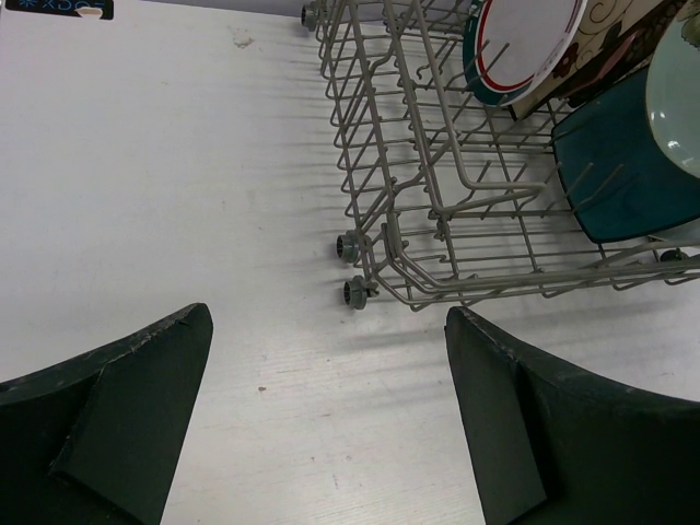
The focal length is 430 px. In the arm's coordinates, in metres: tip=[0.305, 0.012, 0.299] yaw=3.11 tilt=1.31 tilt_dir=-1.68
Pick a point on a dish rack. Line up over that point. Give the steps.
Dish rack: pixel (431, 190)
Going straight down, the gripper lands at: (257, 401)
Offset right in the image ≈ 0.092 m
Offset up in the image ≈ 0.122 m
Image right, in the arm's axes = (cos(yaw), sin(yaw)) = (cos(3.11), sin(3.11)) = (-1.000, 0.032)
Image up, in the arm's axes = (-sin(yaw), cos(yaw)) = (-0.032, -1.000)
Move = offset right * image right + offset up * image up = 0.092 * (-1.000, 0.032) + 0.122 * (-0.032, -1.000) = (-0.096, -0.119) m
Target = tip + move = (0.305, 0.012) + (-0.096, -0.119) = (0.209, -0.107) m
Length of the move = sqrt((-0.096)^2 + (-0.119)^2) = 0.153 m
Lined up before moving (within 0.02 m)? 0.153 >= 0.02, so no
